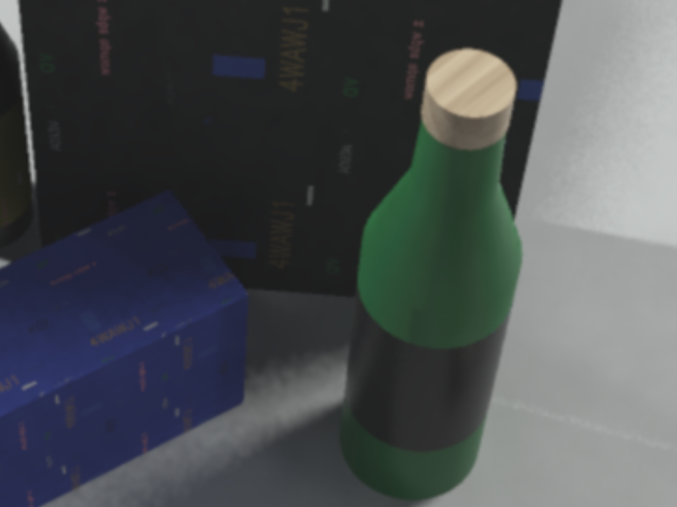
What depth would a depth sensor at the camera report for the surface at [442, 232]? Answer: Roughly 28.3 inches from the viewpoint.
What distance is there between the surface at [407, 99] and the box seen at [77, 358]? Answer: My estimate is 6.5 inches.
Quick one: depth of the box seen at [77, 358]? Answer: It's roughly 30.8 inches from the lens.
